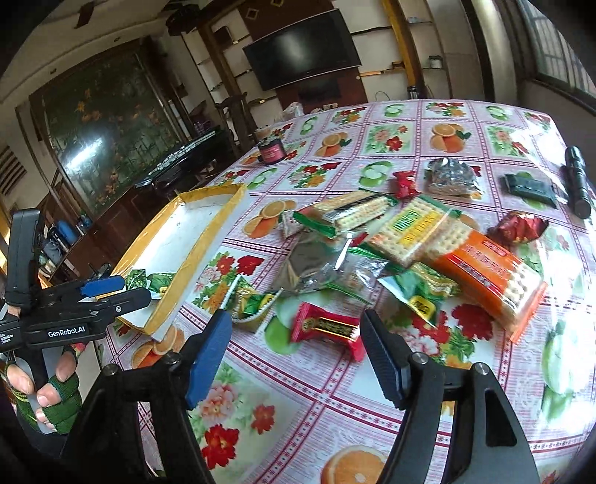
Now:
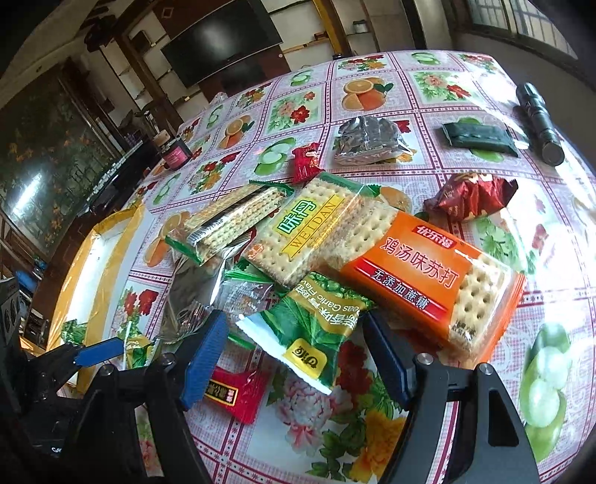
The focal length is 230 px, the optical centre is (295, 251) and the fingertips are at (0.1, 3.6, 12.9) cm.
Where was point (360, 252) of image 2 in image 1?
[450, 250]
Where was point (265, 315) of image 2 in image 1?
[396, 278]
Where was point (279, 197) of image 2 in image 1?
[386, 205]
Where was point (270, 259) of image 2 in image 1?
[389, 245]
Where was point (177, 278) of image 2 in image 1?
[301, 246]
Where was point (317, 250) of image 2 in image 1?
[422, 244]
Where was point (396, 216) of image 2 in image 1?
[471, 232]
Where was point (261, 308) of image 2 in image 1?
[380, 276]
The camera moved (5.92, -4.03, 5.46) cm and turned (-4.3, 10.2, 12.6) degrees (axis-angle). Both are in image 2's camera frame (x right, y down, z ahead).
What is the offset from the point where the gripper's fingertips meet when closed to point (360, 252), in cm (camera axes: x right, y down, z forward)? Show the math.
In image 1: (450, 250)
Lens distortion: too large to triangulate
Depth ≈ 12.7 cm
Right of the camera = (x - centre x) · depth / focal length = (360 - 295) · 12.7 / 230 = 3.6 cm
Down from the camera = (y - centre y) · depth / focal length = (252 - 251) · 12.7 / 230 = 0.1 cm
From the fingertips = (right, down, depth) - fingertips = (3.6, 0.1, 12.7) - (0.1, 3.6, 12.9) = (3.5, -3.5, -0.2) cm
If I closed now, would that point be between the fingertips? no
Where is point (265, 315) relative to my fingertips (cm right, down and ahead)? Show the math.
In image 1: (396, 278)
Lens distortion: too large to triangulate
Depth ≈ 11.7 cm
Right of the camera ≈ -1.6 cm
Down from the camera ≈ 3.4 cm
From the fingertips = (right, down, depth) - fingertips = (-1.6, 3.4, 11.7) - (0.1, 3.6, 12.9) = (-1.7, -0.2, -1.2) cm
If I closed now, would that point be between the fingertips? yes
